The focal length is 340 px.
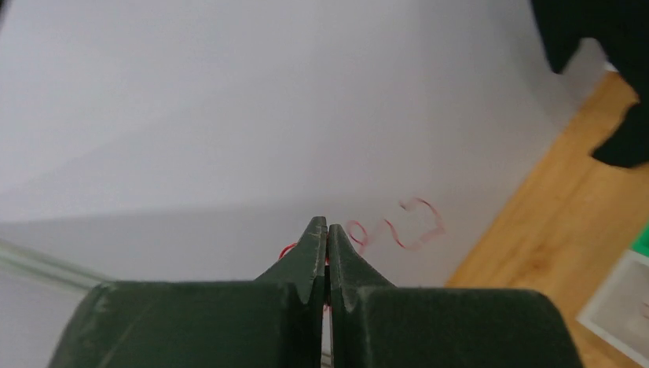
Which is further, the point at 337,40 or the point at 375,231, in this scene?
the point at 375,231

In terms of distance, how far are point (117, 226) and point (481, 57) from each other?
2.418 feet

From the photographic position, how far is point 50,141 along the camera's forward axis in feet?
1.778

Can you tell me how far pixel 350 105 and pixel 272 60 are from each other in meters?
0.156

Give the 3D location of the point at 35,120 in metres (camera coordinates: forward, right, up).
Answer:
(0.529, -0.449, 0.098)

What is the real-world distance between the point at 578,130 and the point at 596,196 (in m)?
0.166

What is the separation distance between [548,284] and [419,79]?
0.436m

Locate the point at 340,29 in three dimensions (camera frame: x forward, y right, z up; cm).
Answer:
(56.7, 2.7, 25.8)

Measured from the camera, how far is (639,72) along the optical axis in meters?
0.517

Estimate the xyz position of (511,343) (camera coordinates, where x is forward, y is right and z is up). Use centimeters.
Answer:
(3.1, 1.7, -1.5)

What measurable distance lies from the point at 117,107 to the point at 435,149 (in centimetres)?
57.3

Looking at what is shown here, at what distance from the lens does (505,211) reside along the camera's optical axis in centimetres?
74.5

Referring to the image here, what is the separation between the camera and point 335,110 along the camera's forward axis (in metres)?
0.613

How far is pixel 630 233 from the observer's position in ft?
1.715

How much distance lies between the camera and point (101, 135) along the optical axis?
1.814ft

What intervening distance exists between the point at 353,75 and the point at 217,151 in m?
0.273

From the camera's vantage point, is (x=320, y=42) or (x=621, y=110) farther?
(x=621, y=110)

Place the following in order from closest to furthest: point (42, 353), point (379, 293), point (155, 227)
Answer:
point (379, 293), point (155, 227), point (42, 353)

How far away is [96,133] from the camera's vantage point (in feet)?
1.806

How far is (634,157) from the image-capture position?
55.3 cm

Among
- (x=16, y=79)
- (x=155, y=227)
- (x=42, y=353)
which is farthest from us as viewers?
(x=42, y=353)

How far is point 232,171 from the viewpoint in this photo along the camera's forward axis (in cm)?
61.4

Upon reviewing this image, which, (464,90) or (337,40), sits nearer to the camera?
(337,40)
